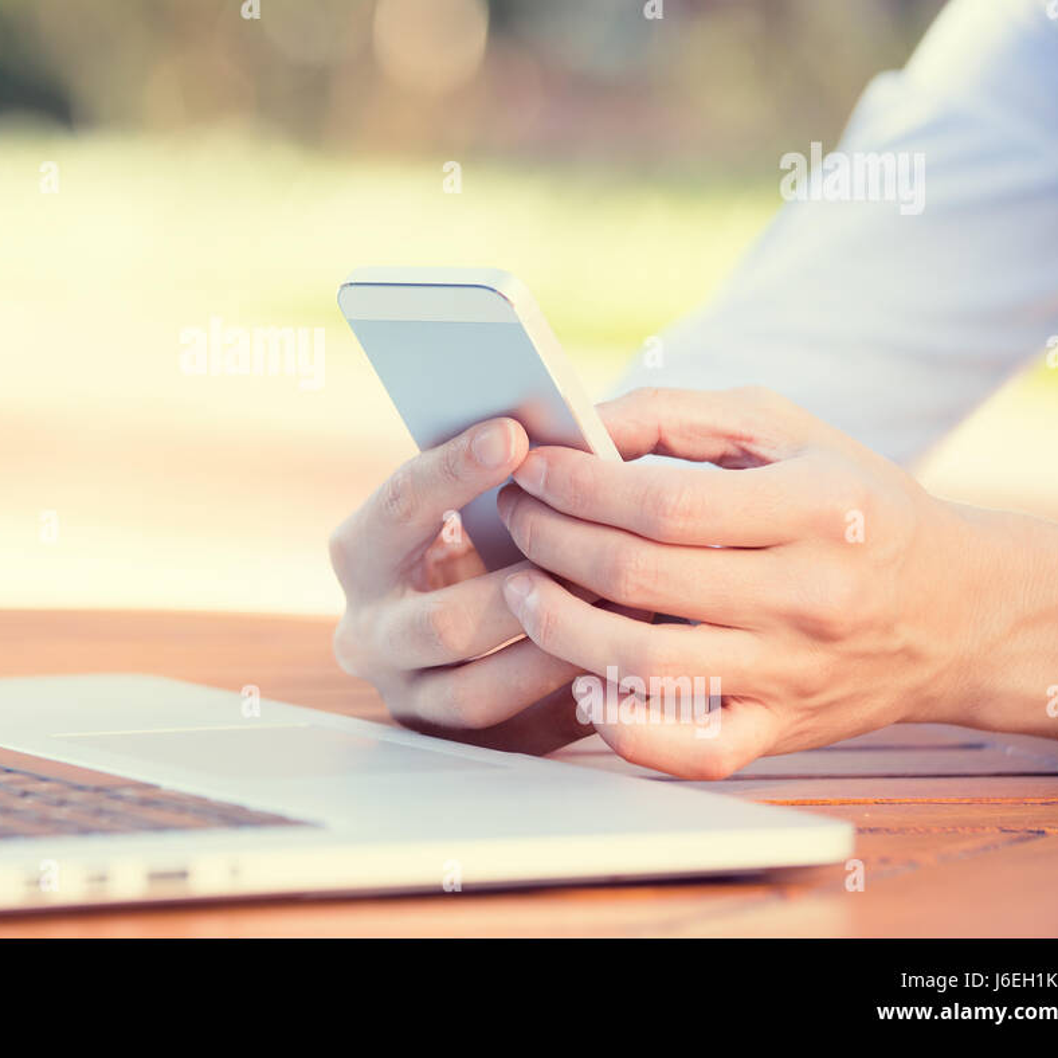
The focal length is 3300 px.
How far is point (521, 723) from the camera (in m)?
1.024
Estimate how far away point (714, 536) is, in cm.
93.6
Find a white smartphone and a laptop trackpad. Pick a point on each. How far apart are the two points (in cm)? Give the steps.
White smartphone: pixel (471, 367), depth ≈ 96.6 cm
Laptop trackpad: pixel (271, 753), depth ≈ 94.3 cm
Gap across the image ≈ 12.5 cm
Depth gap = 96.6 − 94.3 = 2.3 cm
Total distance = √(gap across the image² + depth gap²) = √(12.5² + 2.3²) = 12.7 cm
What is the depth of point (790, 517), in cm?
94.2
